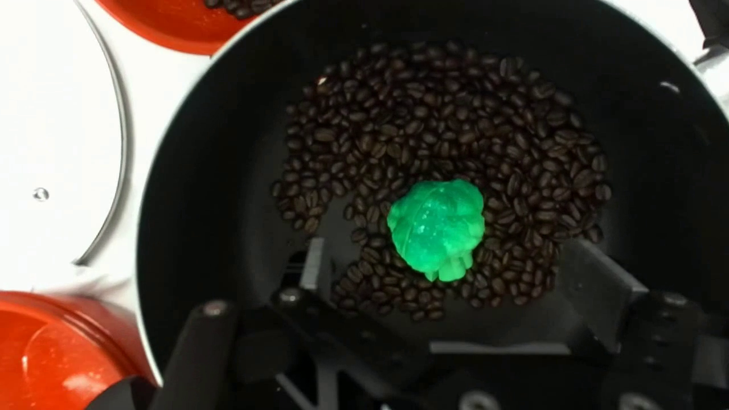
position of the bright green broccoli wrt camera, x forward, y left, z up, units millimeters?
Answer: (212, -36, -10)
